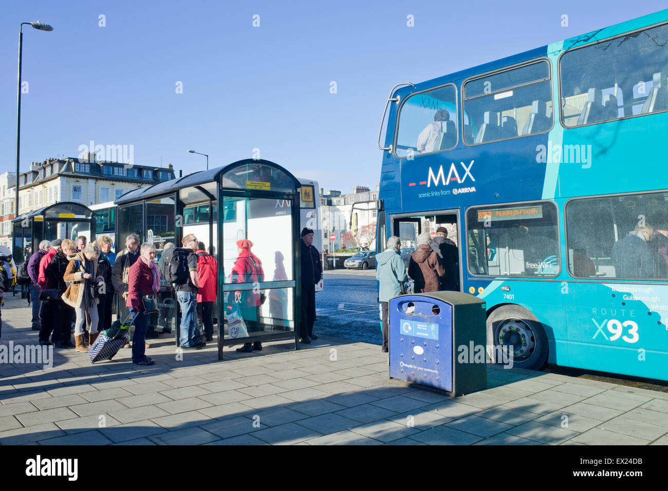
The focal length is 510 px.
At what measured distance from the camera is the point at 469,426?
185 inches

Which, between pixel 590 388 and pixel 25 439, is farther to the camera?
pixel 590 388

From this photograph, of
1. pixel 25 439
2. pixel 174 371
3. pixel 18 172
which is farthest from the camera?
pixel 18 172

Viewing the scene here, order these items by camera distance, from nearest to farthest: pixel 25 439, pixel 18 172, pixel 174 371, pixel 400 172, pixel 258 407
pixel 25 439 → pixel 258 407 → pixel 174 371 → pixel 400 172 → pixel 18 172

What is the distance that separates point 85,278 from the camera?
8203mm

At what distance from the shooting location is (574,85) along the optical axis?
21.1 feet

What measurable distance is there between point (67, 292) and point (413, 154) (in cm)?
617

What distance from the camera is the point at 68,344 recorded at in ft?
29.7

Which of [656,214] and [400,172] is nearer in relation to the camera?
[656,214]

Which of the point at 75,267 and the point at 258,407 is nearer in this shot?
the point at 258,407

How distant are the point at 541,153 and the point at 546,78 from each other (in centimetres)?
100

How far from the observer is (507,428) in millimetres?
4641

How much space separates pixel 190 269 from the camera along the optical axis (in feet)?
28.3

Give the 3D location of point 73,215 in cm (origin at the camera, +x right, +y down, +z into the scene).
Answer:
(-857, -99, 1670)

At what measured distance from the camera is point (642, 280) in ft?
19.0

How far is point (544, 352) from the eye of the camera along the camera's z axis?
22.1 feet

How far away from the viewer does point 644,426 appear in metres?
4.68

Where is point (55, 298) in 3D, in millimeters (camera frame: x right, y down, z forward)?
(-4779, 903, 8711)

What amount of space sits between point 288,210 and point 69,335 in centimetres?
454

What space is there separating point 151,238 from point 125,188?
60868 millimetres

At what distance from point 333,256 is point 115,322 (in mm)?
35509

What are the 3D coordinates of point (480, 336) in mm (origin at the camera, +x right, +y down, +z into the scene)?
(1693, 1050, 5883)

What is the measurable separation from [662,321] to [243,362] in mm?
5512
